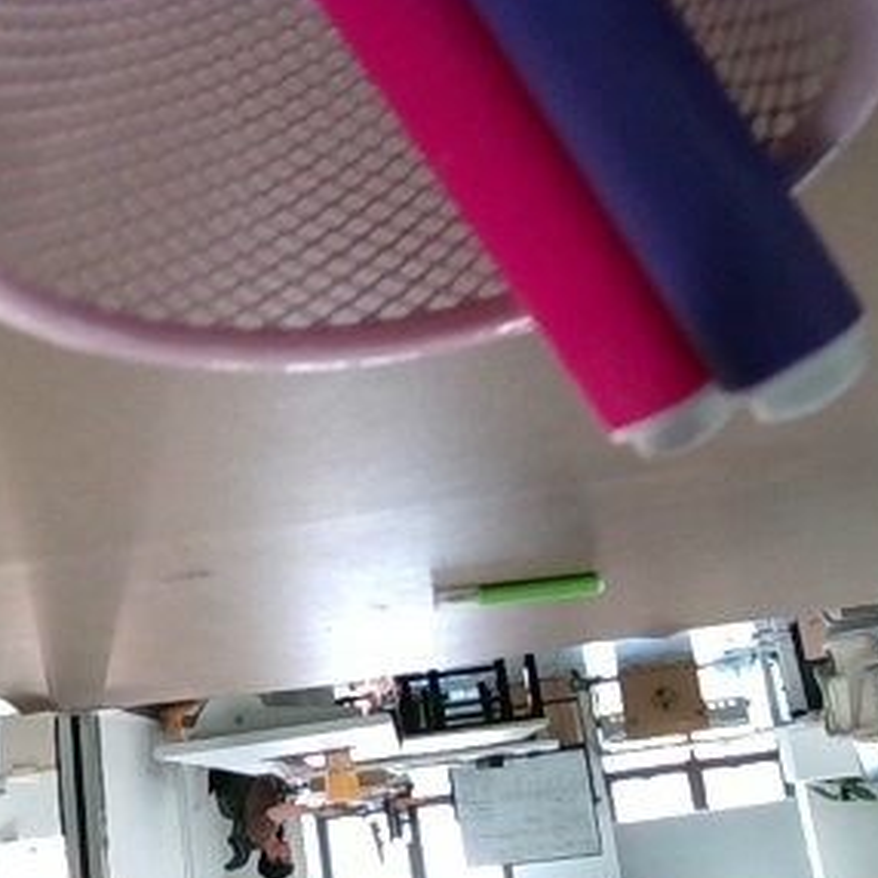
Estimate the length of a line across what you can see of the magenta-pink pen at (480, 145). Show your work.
Real size ≈ 1.1 cm
Edge pixels: (436, 176), (535, 109)
Size in pixels = √((535 − 436)² + (176 − 109)²) = 120 px
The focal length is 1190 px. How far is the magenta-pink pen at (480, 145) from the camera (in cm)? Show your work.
Distance = focal length × real size / size in pixels = 1190 × 1.1 / 120 = 10.9 cm
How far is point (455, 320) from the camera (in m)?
0.14
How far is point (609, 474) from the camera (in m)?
0.62
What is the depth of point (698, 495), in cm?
69.1
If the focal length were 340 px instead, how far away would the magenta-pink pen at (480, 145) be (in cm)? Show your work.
Distance = focal length × real size / size in pixels = 340 × 1.1 / 120 = 3.1 cm
